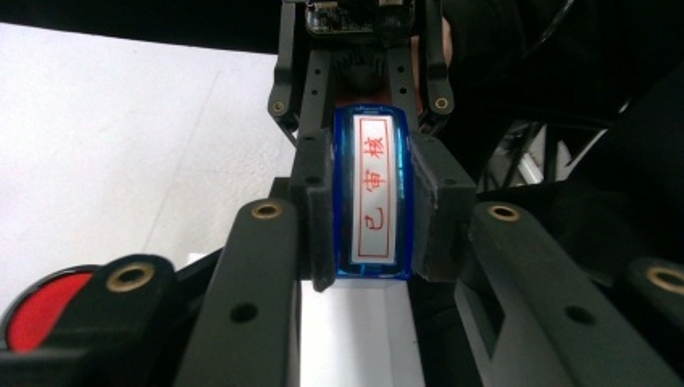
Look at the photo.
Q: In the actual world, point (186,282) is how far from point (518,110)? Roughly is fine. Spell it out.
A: fifteen inches
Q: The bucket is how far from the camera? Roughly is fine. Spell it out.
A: no bucket in this image
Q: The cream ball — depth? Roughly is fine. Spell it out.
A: not in the image
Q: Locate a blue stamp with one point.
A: (375,197)
